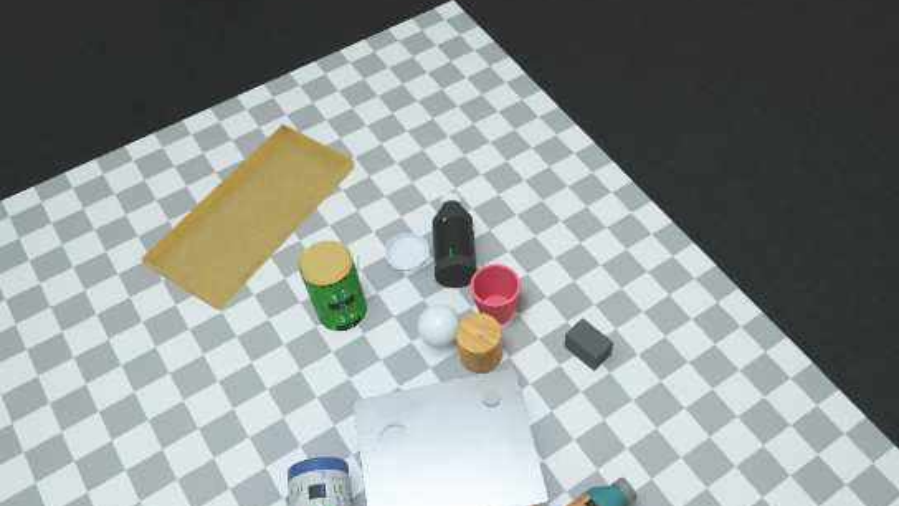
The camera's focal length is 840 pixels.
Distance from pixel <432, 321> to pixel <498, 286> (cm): 11
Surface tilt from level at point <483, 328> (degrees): 0
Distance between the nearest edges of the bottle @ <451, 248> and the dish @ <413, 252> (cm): 1
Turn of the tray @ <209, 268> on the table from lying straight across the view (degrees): 55
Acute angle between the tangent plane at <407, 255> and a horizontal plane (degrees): 1
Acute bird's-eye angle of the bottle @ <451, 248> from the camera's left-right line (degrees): 87
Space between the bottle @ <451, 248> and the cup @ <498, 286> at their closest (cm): 2
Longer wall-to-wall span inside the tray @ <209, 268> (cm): 29
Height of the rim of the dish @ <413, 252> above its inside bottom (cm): 1
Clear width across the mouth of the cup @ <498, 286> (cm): 6
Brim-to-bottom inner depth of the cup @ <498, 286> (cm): 6
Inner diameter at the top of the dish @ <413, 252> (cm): 6
